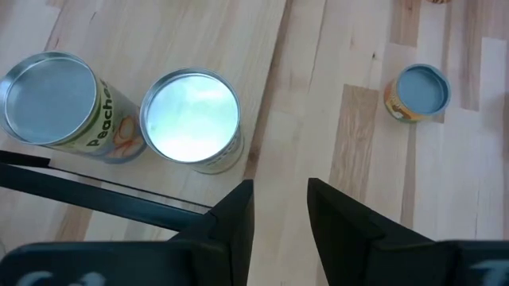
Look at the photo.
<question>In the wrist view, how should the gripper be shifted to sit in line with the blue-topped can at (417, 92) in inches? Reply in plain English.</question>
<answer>Lining the jaws up with the blue-topped can at (417, 92) requires a translation of 7.2 in to the right and 0.4 in up.</answer>
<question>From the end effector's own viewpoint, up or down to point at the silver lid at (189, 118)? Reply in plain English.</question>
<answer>In the wrist camera frame, the gripper points at the silver lid at (189, 118) by going up.</answer>
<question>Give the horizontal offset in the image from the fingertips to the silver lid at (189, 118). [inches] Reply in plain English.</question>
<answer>Measured left/right from the fingertips, the silver lid at (189, 118) sits 2.2 in to the left.</answer>
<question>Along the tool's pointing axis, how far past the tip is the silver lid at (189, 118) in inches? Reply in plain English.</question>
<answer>Measured along the approach axis, the fingertips are short of the silver lid at (189, 118) by 3.0 in.</answer>
